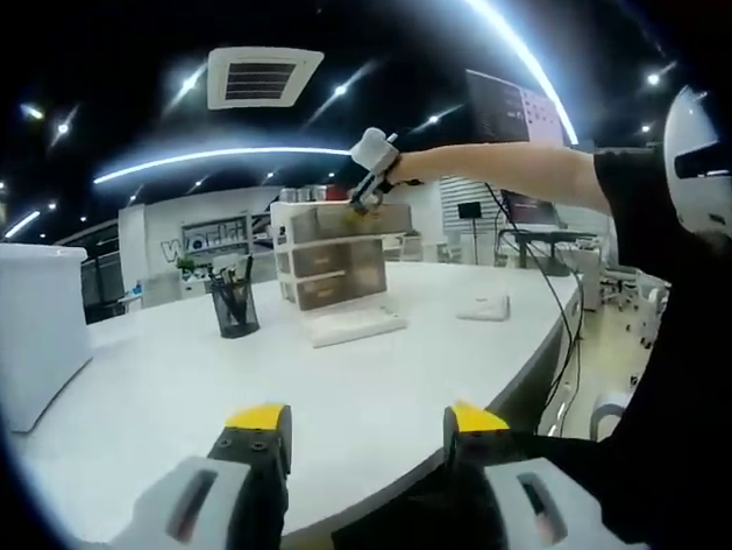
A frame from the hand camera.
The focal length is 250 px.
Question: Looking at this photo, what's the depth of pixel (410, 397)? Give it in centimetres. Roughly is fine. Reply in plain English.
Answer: The distance from the camera to pixel (410, 397) is 19 centimetres.

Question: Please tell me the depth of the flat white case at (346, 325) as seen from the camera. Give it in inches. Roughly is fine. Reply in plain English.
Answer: The range from the camera to the flat white case at (346, 325) is 14 inches.

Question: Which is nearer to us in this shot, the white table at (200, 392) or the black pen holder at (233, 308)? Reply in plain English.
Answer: The white table at (200, 392) and the black pen holder at (233, 308) differ in depth, and the closer of them is the white table.

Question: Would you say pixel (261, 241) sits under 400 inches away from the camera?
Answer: Yes

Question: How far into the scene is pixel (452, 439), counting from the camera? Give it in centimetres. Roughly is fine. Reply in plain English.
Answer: From the viewpoint of this photo, pixel (452, 439) is 8 centimetres away.

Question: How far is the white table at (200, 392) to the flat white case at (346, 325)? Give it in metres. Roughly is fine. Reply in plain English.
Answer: The distance from the white table at (200, 392) to the flat white case at (346, 325) is 0.22 metres.

